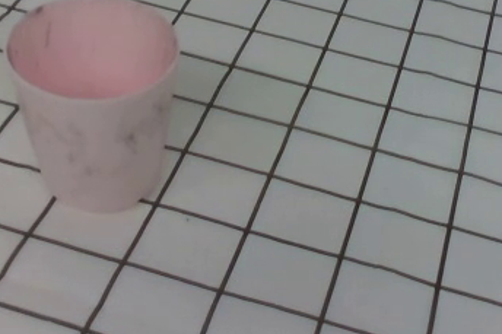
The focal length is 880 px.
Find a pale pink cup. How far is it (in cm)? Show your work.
Location: (92, 61)
Opposite edges: (26, 123), (172, 83)
Size in pixels = √((172 − 26)² + (123 − 83)²) = 151 px
True size ≈ 6.6 cm
Depth = focal length × true size ÷ size in pixels = 880 × 6.6 ÷ 151 = 38.5 cm
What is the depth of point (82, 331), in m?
0.382
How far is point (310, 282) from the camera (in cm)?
41.3
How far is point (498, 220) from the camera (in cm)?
45.4
